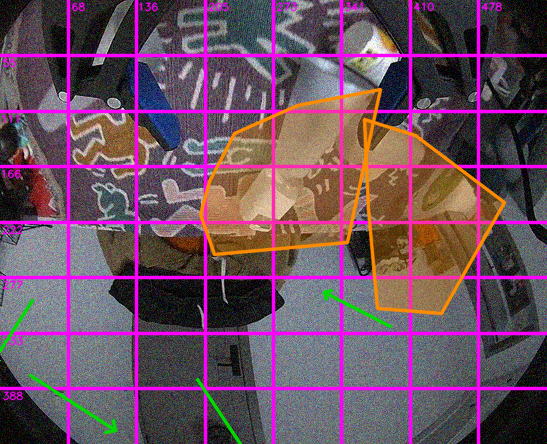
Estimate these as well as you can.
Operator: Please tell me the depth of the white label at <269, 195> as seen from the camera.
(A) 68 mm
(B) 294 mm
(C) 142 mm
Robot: B
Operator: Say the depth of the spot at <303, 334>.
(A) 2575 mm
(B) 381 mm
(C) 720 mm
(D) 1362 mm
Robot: D
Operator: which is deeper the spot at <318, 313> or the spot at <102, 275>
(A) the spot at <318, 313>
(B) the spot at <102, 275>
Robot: A
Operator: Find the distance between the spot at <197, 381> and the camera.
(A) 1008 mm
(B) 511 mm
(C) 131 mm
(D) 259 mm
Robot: A
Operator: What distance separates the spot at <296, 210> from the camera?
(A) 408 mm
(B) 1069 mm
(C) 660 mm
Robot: A
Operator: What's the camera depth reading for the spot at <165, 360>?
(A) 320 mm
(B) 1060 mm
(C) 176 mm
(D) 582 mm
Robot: B
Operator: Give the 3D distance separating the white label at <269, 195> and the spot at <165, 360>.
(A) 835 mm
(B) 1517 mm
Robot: B
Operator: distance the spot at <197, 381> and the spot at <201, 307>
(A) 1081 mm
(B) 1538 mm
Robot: A
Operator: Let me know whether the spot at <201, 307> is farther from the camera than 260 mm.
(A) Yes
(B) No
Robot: A
